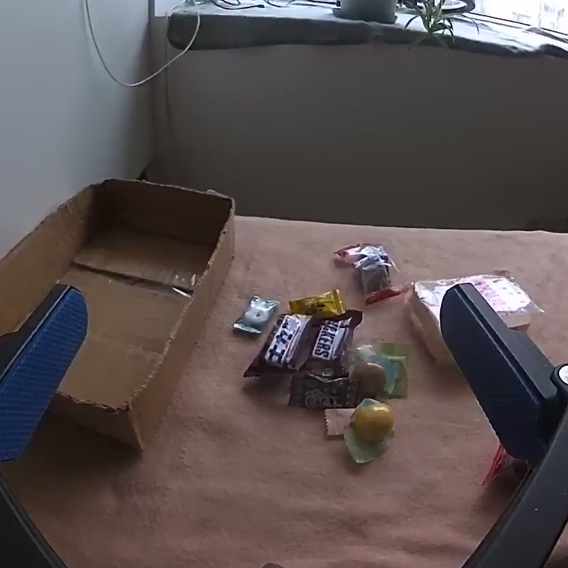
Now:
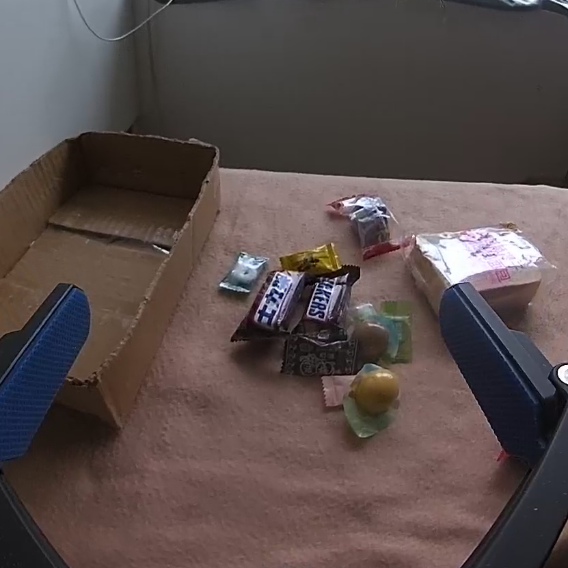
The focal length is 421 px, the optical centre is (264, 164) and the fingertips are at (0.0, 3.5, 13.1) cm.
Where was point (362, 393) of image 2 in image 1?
[360, 423]
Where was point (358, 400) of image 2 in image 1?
[357, 430]
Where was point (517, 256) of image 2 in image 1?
[507, 302]
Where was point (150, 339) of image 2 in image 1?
[172, 373]
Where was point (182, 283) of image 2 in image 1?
[200, 323]
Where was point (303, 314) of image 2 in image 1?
[310, 353]
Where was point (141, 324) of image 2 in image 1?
[166, 360]
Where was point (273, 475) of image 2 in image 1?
[279, 494]
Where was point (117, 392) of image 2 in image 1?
[142, 419]
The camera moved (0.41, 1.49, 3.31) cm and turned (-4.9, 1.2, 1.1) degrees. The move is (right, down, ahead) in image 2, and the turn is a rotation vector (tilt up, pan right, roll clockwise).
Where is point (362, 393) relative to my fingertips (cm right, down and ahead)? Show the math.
Same point in image 1: (360, 423)
Lens distortion: too large to triangulate
Depth by eye ≈ 22.3 cm
Right of the camera ≈ 5.9 cm
Down from the camera ≈ 13.9 cm
From the fingertips = (right, down, depth) - fingertips = (5.9, 13.9, 22.3) - (0.0, 3.5, 13.1) = (5.9, 10.4, 9.2) cm
Is that point where the fingertips would close? no
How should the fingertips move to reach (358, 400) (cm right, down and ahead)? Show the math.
Same point in image 1: (357, 430)
Lens distortion: too large to triangulate
Depth by eye ≈ 22.4 cm
Right of the camera ≈ 5.7 cm
Down from the camera ≈ 14.5 cm
From the fingertips = (right, down, depth) - fingertips = (5.7, 14.5, 22.4) - (0.0, 3.5, 13.1) = (5.7, 11.0, 9.3) cm
Is that point where the fingertips would close? no
